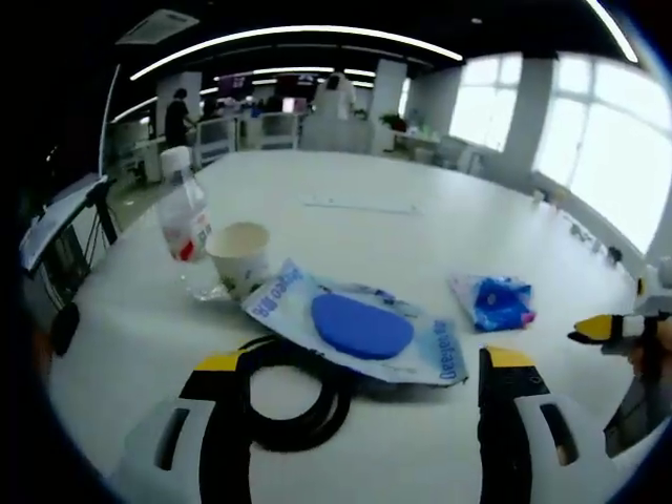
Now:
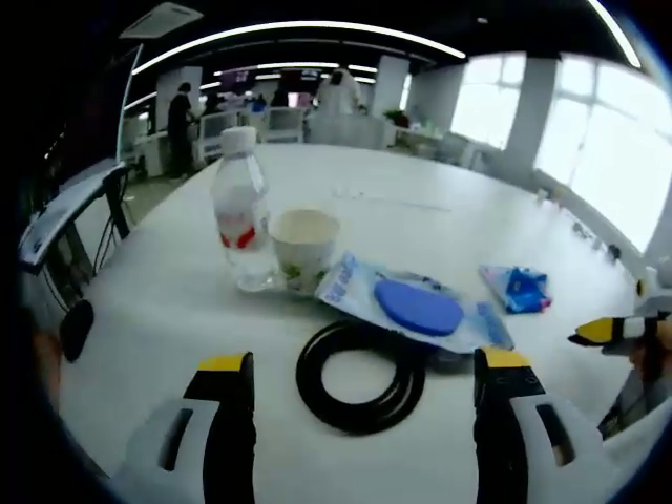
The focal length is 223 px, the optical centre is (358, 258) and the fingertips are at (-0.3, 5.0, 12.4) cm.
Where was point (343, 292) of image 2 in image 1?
[274, 306]
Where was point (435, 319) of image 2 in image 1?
[373, 340]
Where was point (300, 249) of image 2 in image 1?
[228, 262]
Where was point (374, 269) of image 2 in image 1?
[318, 281]
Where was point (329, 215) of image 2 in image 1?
[265, 227]
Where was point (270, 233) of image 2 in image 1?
[206, 246]
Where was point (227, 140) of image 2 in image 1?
[166, 159]
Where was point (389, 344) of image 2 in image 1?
[313, 364]
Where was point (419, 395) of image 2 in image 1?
[343, 419]
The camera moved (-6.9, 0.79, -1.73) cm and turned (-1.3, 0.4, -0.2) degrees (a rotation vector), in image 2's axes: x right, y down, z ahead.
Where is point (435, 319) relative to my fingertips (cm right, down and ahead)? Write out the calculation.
Match in image 1: (373, 340)
Lens distortion: too large to triangulate
Estimated depth ≈ 21.9 cm
Right of the camera ≈ 8.1 cm
Down from the camera ≈ 6.4 cm
From the fingertips = (right, down, depth) − fingertips = (8.1, 6.4, 21.9) − (-0.3, 5.0, 12.4) = (8.4, 1.4, 9.5) cm
Between the fingers? no
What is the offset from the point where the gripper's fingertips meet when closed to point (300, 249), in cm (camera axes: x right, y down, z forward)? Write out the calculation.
Match in image 1: (228, 262)
Lens distortion: too large to triangulate
Estimated depth ≈ 19.8 cm
Right of the camera = (x − centre x) × depth / focal length = (300 − 358) × 19.8 / 223 = -5.1 cm
Down from the camera = (y − centre y) × depth / focal length = (249 − 258) × 19.8 / 223 = -0.8 cm
From the fingertips = (right, down, depth) − fingertips = (-5.1, -0.8, 19.8) − (-0.3, 5.0, 12.4) = (-4.8, -5.8, 7.4) cm
Between the fingers? no
